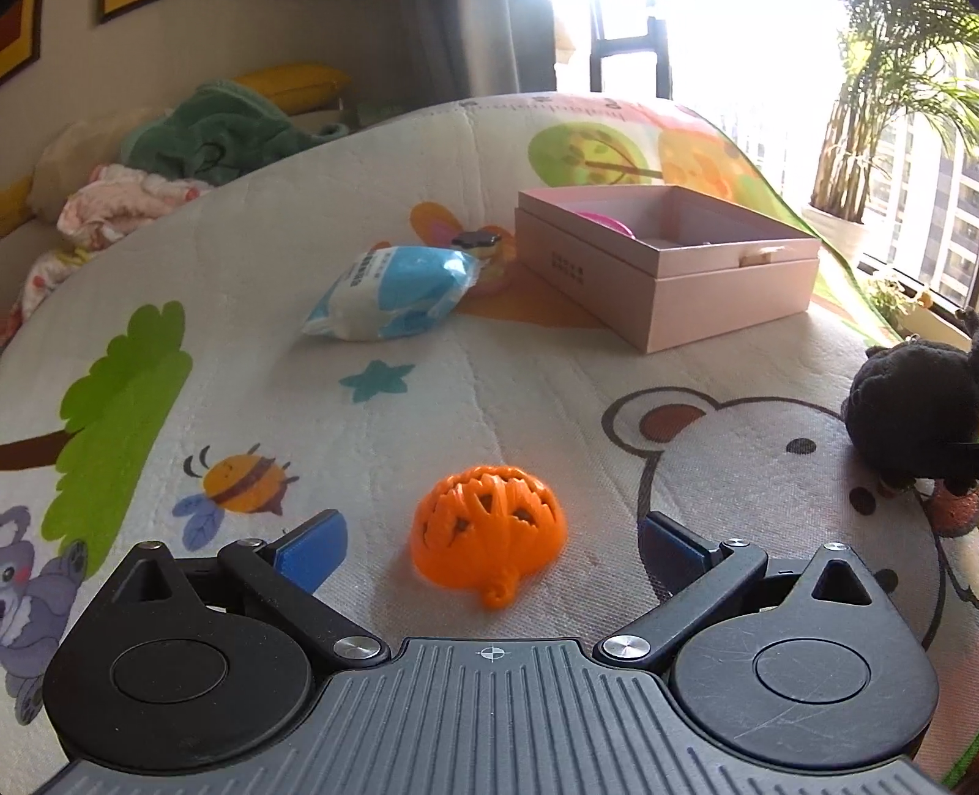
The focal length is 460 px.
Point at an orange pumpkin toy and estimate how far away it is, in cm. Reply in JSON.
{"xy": [490, 532], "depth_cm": 14.8}
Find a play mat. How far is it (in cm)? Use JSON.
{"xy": [551, 379], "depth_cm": 26.1}
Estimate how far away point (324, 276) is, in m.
0.384
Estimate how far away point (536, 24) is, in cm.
81.5
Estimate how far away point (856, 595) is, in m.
0.061
